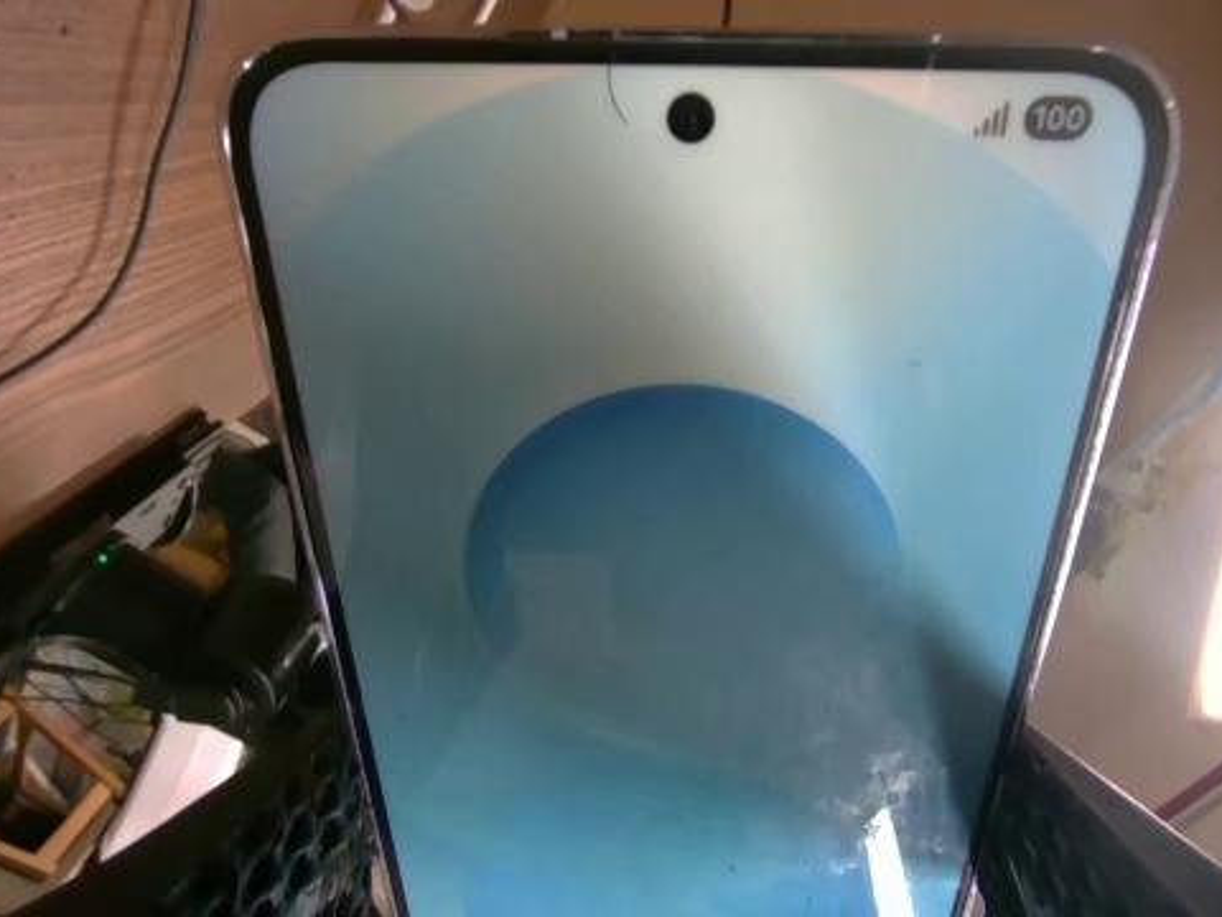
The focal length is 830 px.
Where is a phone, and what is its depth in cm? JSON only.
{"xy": [696, 284], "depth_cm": 6.6}
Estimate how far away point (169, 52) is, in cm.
30.8
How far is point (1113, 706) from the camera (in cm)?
243.2
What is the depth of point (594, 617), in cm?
7.8
